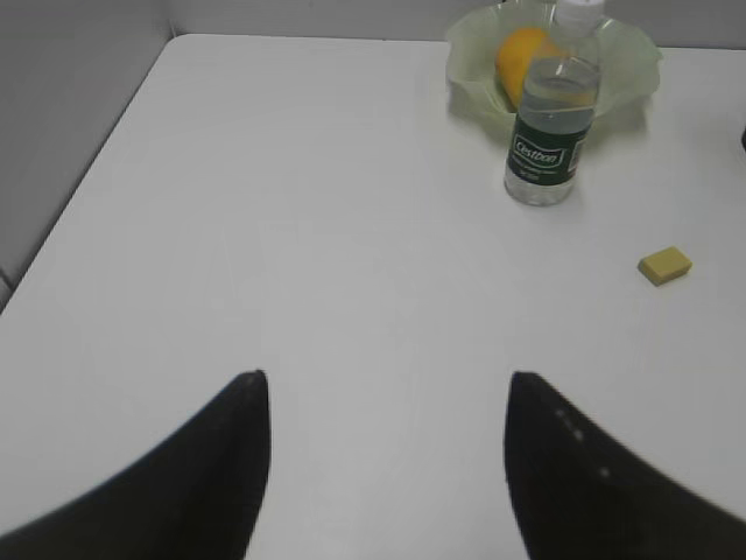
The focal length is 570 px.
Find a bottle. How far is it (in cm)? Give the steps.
Position in the image: (563, 76)
Endpoints: (524, 93), (593, 108)
Size in the image = sqrt((593 - 524)^2 + (108 - 93)^2) = 71 px
Actual size ≈ 5.2 cm
Depth = focal length * actual size / size in the image = 570 * 5.2 / 71 = 41.7 cm
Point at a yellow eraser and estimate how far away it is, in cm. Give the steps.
Position in the image: (669, 263)
Endpoints: (644, 274), (685, 257)
Size in the image = sqrt((685 - 644)^2 + (274 - 257)^2) = 44 px
Actual size ≈ 3.4 cm
Depth = focal length * actual size / size in the image = 570 * 3.4 / 44 = 44.0 cm
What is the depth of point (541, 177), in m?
0.471
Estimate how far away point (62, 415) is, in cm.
37.1
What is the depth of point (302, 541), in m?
0.320
